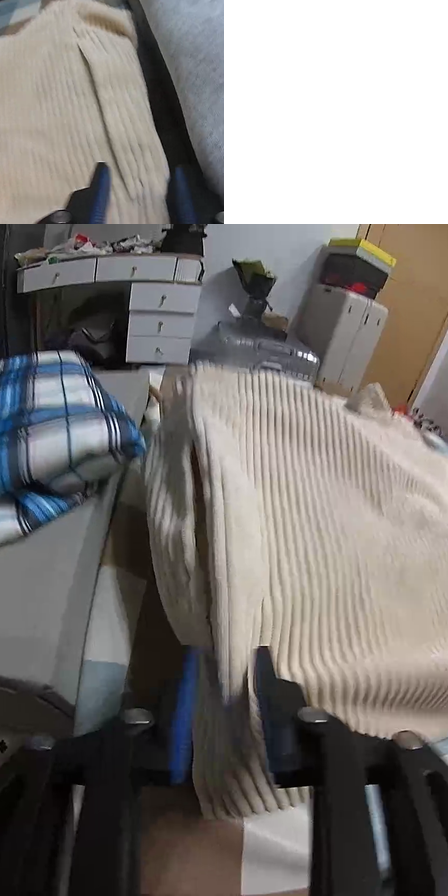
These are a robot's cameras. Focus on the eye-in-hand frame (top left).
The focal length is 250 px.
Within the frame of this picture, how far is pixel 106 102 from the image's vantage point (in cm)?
13.3

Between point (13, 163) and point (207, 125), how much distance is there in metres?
0.109

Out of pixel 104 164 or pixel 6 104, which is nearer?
pixel 104 164

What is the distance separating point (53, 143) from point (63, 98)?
28 millimetres

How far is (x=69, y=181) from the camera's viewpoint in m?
0.122

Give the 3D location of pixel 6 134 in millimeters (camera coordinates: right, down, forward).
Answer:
(-68, 15, 147)

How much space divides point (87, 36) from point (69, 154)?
0.280ft

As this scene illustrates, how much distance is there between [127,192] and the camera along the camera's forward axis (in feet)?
0.352

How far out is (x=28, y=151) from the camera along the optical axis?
0.137m

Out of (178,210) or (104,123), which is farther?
(104,123)

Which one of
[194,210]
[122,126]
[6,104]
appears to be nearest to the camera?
[194,210]

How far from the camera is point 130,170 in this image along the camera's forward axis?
0.367 ft

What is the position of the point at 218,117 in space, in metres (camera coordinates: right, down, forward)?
(0.040, 0.002, 0.086)

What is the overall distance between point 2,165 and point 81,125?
0.183 feet

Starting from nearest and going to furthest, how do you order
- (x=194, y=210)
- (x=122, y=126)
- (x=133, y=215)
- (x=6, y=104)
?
(x=194, y=210)
(x=133, y=215)
(x=122, y=126)
(x=6, y=104)

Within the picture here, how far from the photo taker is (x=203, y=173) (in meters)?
0.093

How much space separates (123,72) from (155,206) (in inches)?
3.09

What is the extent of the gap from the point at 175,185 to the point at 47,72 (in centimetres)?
11.2

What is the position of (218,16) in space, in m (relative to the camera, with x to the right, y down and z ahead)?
(0.047, -0.044, 0.097)

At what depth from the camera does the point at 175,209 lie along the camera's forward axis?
8.9 cm

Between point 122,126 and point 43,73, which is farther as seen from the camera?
point 43,73

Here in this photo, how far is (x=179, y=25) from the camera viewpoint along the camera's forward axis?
114 mm

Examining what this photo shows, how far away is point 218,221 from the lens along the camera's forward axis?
0.068 metres
